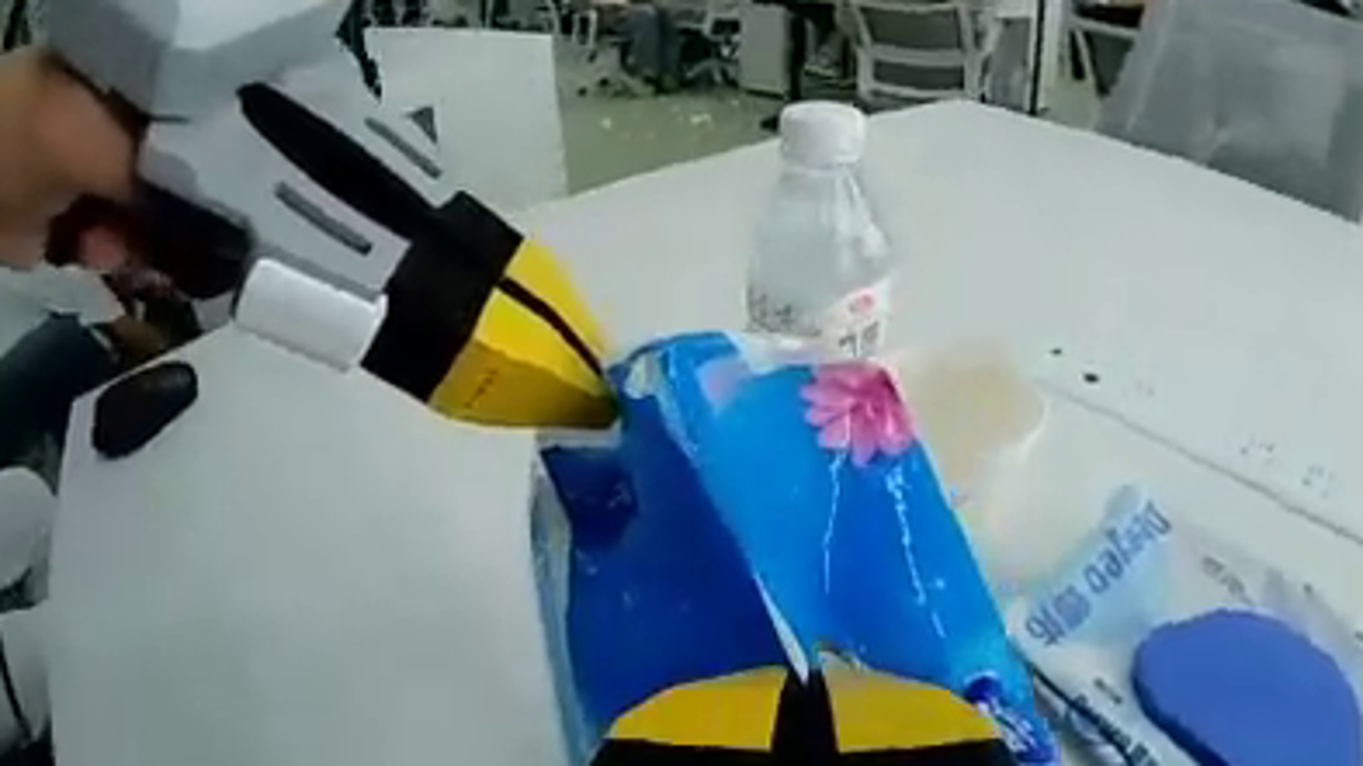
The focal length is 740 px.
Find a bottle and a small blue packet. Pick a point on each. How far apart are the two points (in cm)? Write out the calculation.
Bottle: at (816, 285), depth ≈ 29.0 cm
Small blue packet: at (1149, 573), depth ≈ 27.2 cm
Offset in the image plane ≈ 18.5 cm
Depth offset = 29.0 − 27.2 = 1.8 cm
Total distance = √(offset in the image plane² + depth offset²) = √(18.5² + 1.8²) = 18.6 cm
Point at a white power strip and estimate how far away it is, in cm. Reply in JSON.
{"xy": [1118, 389], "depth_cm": 41.8}
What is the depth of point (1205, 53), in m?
0.908
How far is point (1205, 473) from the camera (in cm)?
35.1
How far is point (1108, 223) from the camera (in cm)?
65.3
